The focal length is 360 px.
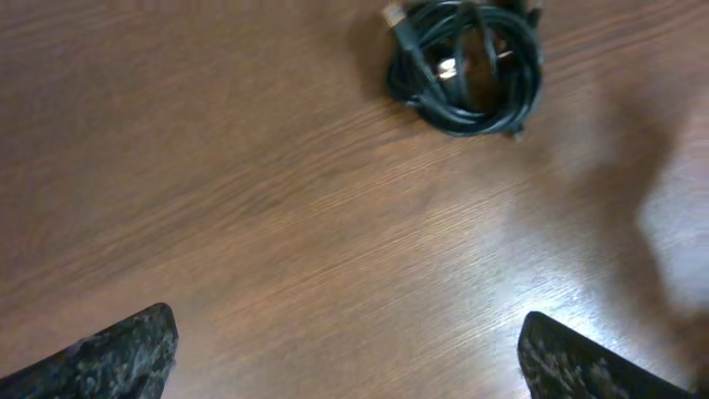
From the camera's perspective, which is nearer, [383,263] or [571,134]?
[383,263]

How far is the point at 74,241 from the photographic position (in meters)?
0.259

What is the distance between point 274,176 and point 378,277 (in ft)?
0.375

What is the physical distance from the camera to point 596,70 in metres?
0.312

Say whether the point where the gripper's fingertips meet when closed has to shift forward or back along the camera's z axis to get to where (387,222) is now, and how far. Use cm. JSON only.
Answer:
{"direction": "forward", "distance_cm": 19.4}

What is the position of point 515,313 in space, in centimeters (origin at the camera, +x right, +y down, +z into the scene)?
(13.6, 9.6, 30.4)

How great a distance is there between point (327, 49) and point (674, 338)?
400 mm

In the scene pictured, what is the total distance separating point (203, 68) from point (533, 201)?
28.7 centimetres

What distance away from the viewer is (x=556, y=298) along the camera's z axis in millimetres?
309

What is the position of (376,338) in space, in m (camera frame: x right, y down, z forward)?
(0.016, 0.111, 0.288)

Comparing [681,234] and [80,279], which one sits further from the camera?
[681,234]

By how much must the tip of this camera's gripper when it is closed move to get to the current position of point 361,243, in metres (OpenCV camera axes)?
(0.006, 0.001, 0.191)

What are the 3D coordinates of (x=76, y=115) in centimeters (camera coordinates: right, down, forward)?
(-20.3, -6.1, 25.9)

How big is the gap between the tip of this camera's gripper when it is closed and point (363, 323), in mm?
203

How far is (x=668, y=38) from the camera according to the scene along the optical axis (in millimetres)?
321

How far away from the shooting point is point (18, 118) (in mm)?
254

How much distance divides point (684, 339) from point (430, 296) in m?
0.247

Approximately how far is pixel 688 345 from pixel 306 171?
0.381 m

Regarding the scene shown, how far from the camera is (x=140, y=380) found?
80 mm

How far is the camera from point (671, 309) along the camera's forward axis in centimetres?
32.5

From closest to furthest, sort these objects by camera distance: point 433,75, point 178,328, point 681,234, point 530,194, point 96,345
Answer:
point 96,345, point 433,75, point 178,328, point 530,194, point 681,234

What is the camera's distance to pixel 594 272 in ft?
1.030

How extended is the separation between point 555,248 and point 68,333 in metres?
0.389

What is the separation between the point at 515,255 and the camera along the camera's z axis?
304mm

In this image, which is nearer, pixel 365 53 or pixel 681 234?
pixel 365 53

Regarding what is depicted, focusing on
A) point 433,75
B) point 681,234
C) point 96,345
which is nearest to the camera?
point 96,345

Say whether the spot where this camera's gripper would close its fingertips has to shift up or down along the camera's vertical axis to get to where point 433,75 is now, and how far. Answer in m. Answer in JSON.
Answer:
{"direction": "up", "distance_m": 0.119}
